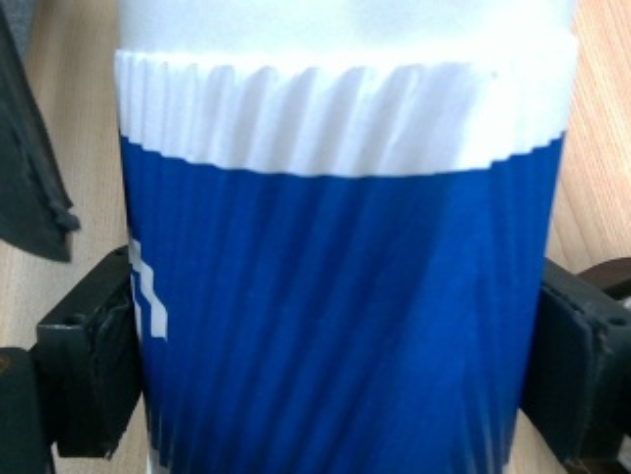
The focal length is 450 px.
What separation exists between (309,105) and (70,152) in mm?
191

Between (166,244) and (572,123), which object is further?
(572,123)

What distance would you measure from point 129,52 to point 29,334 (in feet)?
0.50

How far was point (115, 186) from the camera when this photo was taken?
7.55 inches

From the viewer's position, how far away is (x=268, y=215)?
0.158 feet

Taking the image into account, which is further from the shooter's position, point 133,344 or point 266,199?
point 133,344

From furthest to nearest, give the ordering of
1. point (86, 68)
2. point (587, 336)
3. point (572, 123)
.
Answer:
point (572, 123) → point (86, 68) → point (587, 336)

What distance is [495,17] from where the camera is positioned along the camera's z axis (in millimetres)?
46

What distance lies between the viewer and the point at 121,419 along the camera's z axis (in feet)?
0.23

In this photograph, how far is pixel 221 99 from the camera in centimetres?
4.5

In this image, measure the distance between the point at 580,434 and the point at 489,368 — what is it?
2.3 cm

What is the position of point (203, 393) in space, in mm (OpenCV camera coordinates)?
(-15, 21, 59)

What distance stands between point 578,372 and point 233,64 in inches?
2.53

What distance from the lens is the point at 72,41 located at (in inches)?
8.64

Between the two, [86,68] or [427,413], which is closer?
[427,413]

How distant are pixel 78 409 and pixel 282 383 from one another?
1.32 inches

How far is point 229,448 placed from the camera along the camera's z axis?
0.06 metres

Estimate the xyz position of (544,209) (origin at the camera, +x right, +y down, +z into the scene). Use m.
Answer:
(0.030, -0.004, 0.060)

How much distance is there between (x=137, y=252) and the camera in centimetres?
6.2

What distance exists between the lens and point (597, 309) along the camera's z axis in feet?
0.22

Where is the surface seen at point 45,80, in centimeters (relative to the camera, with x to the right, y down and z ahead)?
(-13.3, -7.7, 20.8)

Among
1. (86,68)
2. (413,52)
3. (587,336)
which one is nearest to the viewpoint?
(413,52)

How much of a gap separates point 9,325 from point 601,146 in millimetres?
284
